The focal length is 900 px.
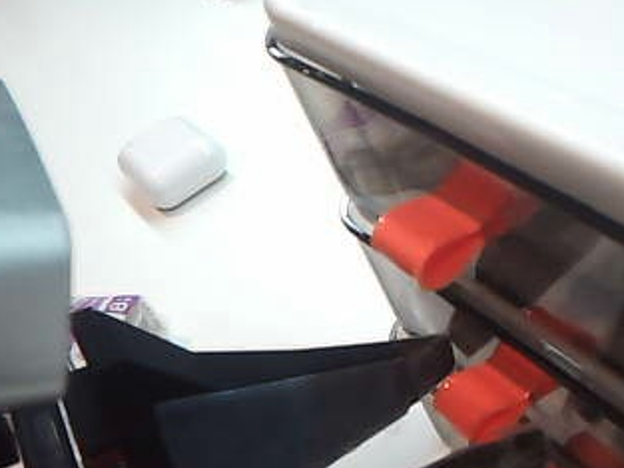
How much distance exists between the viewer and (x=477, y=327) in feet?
0.64

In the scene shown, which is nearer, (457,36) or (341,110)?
(457,36)

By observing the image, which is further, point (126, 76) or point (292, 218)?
point (126, 76)

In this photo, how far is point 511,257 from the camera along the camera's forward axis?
0.524ft

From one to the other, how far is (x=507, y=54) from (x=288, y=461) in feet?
0.37

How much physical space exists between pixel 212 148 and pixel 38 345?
1.095 ft

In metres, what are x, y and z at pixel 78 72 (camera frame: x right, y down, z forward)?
(-0.147, -0.102, 0.601)

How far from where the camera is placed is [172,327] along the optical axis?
0.38 metres

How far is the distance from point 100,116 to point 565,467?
40.5 cm

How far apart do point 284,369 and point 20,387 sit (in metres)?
0.09

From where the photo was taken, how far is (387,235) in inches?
6.45

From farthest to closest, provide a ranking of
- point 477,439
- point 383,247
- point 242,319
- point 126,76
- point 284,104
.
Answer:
1. point 126,76
2. point 284,104
3. point 242,319
4. point 477,439
5. point 383,247

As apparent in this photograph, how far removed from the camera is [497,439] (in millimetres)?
193

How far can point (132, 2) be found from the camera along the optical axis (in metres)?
0.66

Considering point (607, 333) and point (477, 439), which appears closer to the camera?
point (607, 333)

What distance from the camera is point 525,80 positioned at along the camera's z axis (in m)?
0.14

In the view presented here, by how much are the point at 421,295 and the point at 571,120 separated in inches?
3.75

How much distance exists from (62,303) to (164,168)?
1.080 ft

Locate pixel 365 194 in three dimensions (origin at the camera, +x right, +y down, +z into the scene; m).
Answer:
(0.012, -0.009, 0.202)

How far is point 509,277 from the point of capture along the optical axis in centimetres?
16.5

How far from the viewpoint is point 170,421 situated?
0.638ft

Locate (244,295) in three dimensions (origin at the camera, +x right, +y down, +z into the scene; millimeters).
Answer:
(-28, 26, 378)

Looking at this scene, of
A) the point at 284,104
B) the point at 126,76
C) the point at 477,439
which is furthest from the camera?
the point at 126,76
